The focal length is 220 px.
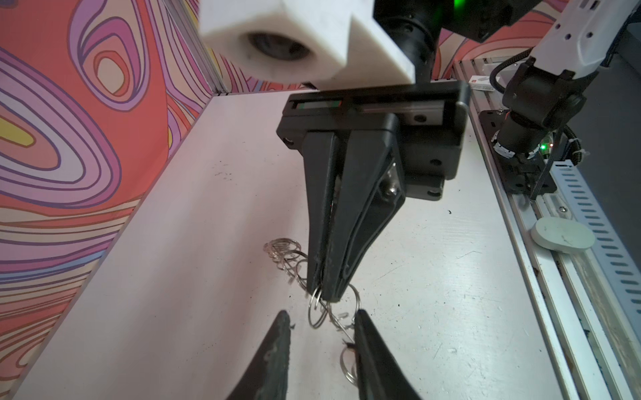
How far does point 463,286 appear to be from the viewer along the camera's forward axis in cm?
31.0

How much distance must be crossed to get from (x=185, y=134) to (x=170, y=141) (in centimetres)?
5.7

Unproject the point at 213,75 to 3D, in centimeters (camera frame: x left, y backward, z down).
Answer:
(35.3, -72.3, -36.4)

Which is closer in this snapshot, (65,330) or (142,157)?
(65,330)

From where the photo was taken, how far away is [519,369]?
25.6 centimetres

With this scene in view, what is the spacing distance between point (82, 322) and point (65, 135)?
1.007ft

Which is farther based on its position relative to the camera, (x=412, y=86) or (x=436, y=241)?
(x=436, y=241)

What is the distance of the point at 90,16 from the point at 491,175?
0.810 metres

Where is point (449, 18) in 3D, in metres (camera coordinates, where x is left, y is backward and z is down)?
(-0.091, -0.161, -0.120)

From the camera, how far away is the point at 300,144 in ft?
0.442

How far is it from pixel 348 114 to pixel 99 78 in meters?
0.603

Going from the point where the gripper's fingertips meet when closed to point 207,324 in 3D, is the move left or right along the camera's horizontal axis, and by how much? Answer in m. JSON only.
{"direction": "left", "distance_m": 0.171}

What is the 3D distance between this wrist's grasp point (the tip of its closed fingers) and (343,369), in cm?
24.1

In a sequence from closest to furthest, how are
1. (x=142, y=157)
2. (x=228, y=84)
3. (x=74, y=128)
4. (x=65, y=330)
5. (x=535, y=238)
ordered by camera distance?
(x=535, y=238), (x=65, y=330), (x=74, y=128), (x=142, y=157), (x=228, y=84)

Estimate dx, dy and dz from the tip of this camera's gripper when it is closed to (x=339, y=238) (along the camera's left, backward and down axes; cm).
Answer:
(-0.9, -1.4, -3.2)

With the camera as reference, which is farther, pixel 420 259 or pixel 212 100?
pixel 212 100

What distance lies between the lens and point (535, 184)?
356 mm

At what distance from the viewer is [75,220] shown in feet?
1.383

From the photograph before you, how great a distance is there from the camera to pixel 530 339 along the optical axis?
269 millimetres

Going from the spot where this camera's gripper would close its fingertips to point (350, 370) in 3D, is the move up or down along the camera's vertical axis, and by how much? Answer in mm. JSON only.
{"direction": "down", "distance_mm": 152}

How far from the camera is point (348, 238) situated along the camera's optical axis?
4.21 inches

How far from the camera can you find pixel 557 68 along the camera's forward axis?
0.297 metres

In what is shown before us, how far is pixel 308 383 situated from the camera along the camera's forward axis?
27.7 cm

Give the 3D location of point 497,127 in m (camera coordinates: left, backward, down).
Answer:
(-0.347, -0.446, -0.128)

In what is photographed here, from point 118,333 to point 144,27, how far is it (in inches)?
24.26

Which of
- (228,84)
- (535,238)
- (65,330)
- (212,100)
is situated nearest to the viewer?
(535,238)

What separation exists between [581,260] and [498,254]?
96mm
